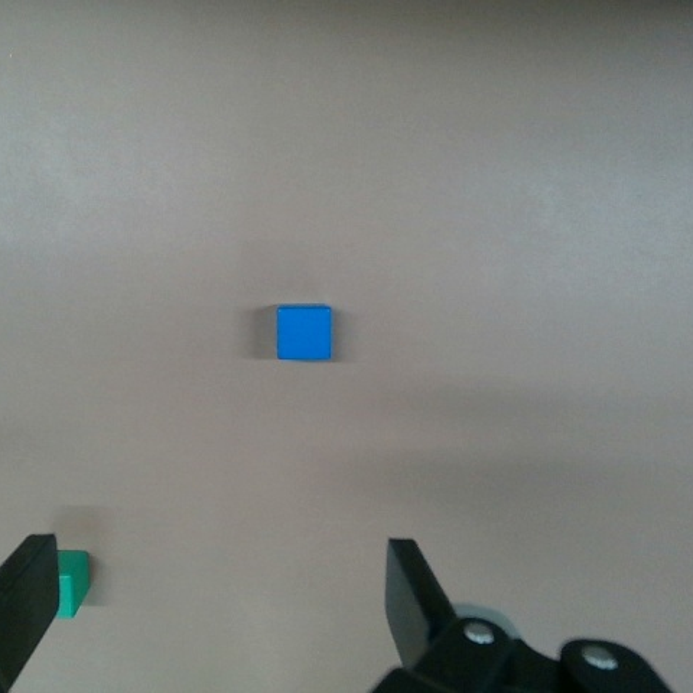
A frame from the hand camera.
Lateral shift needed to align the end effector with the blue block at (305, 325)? 5.1 centimetres to the right
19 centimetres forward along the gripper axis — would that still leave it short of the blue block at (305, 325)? yes
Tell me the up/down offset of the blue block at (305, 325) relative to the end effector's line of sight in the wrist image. 4.0 centimetres up
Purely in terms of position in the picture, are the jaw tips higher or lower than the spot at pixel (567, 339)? lower
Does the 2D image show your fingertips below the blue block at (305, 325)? yes
